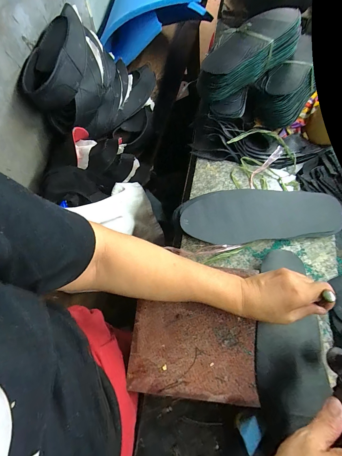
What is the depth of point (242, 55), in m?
0.501
